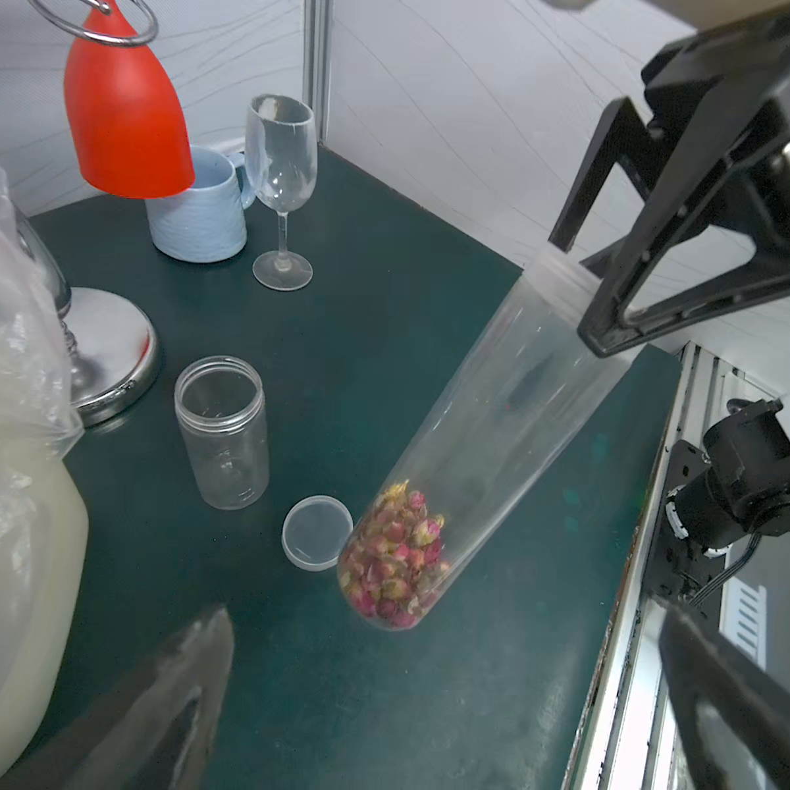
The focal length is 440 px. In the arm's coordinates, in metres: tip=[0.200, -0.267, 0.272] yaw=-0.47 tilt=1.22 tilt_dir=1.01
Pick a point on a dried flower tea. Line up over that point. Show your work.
Dried flower tea: at (397, 561)
Going straight down, the gripper lands at: (345, 752)
Error right in the image ~ 0.005 m
Error up in the image ~ 0.057 m
Image right, in the arm's axes = (cos(yaw), sin(yaw)) = (cos(-0.47), sin(-0.47)) = (0.892, -0.453)
Image up, in the arm's axes = (-sin(yaw), cos(yaw)) = (0.453, 0.892)
Move = error right * image right + error up * image up = 0.005 * (0.892, -0.453) + 0.057 * (0.453, 0.892) = (0.030, 0.049) m
Goal = tip + move = (0.200, -0.267) + (0.030, 0.049) = (0.230, -0.218) m
Length of the move = sqrt(0.030**2 + 0.049**2) = 0.057 m
Lined up to begin with (within 0.02 m)? 0.057 >= 0.02, so no
